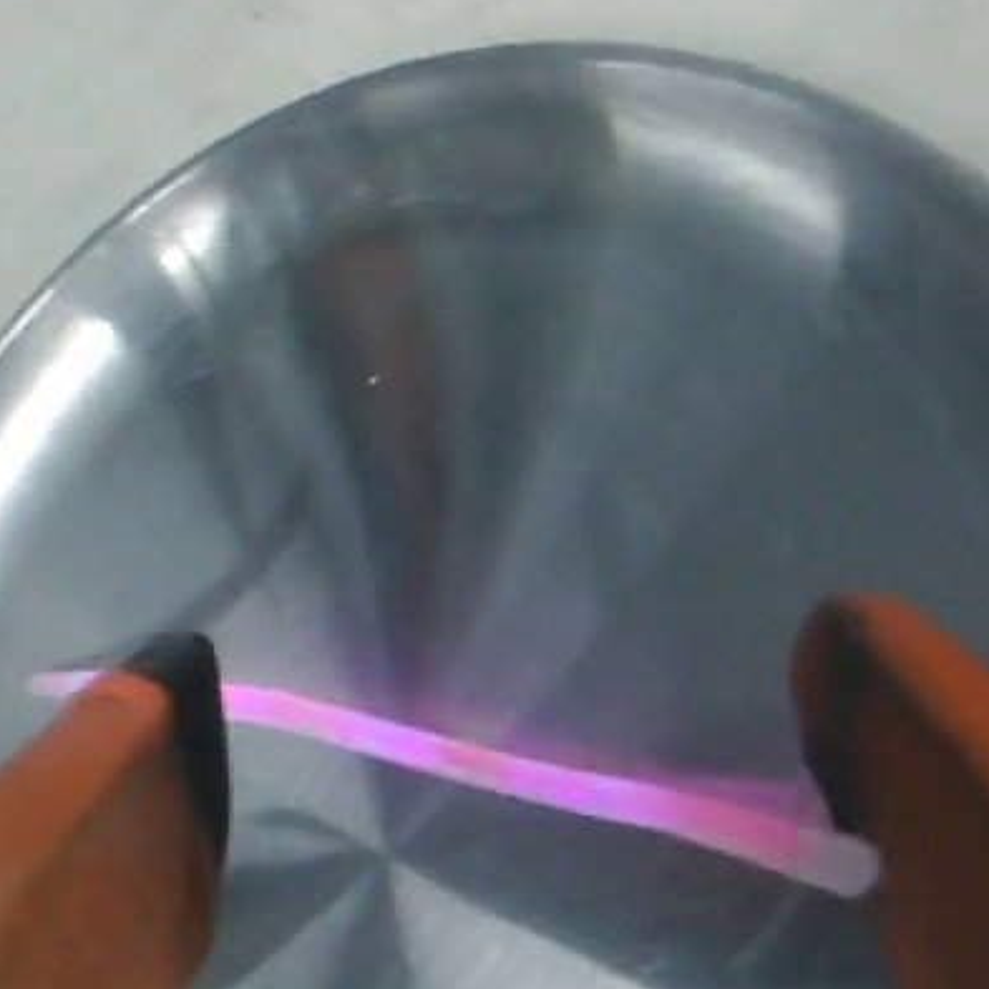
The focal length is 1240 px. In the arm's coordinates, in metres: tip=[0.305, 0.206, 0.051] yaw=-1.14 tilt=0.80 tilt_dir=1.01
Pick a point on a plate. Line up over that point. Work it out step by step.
Plate: at (718, 280)
Spot straight below the gripper: (702, 732)
Error right in the picture ~ 0.005 m
Error up in the picture ~ 0.061 m
Picture right, in the arm's axes = (cos(yaw), sin(yaw)) = (cos(-1.14), sin(-1.14)) = (0.418, -0.909)
Picture up, in the arm's axes = (-sin(yaw), cos(yaw)) = (0.909, 0.418)
Move = error right * picture right + error up * picture up = 0.005 * (0.418, -0.909) + 0.061 * (0.909, 0.418) = (0.058, 0.021) m
Goal = tip + move = (0.305, 0.206) + (0.058, 0.021) = (0.363, 0.227) m
Distance to move = sqrt(0.058**2 + 0.021**2) = 0.062 m
Lined up to begin with (within 0.02 m)? 0.062 >= 0.02, so no
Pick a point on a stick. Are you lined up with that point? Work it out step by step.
Stick: at (542, 773)
Spot straight below the gripper: (702, 732)
Error right in the picture ~ -0.022 m
Error up in the picture ~ -0.005 m
Picture right, in the arm's axes = (cos(yaw), sin(yaw)) = (cos(-1.14), sin(-1.14)) = (0.418, -0.909)
Picture up, in the arm's axes = (-sin(yaw), cos(yaw)) = (0.909, 0.418)
Move = error right * picture right + error up * picture up = -0.022 * (0.418, -0.909) + (-0.005) * (0.909, 0.418) = (-0.014, 0.018) m
Goal = tip + move = (0.305, 0.206) + (-0.014, 0.018) = (0.291, 0.224) m
Distance to move = sqrt((-0.014)**2 + 0.018**2) = 0.023 m
Lined up (within 0.02 m)? 0.023 >= 0.02, so no
